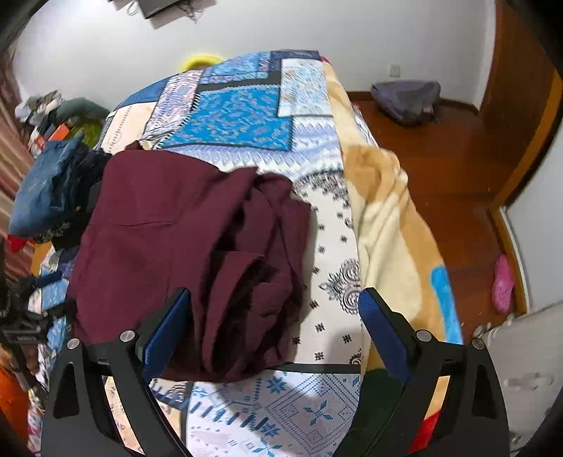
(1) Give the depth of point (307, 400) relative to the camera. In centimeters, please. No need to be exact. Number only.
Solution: 11
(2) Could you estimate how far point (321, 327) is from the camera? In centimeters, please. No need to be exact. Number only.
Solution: 15
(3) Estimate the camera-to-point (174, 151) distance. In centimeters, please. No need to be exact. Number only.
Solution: 35
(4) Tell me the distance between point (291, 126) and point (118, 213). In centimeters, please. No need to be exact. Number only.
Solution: 34
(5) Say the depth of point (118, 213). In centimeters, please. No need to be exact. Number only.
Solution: 21
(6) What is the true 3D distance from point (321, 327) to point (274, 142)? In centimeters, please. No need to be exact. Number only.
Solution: 32
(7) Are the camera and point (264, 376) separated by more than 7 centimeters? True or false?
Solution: true
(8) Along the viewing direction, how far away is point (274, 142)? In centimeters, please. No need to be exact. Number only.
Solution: 37
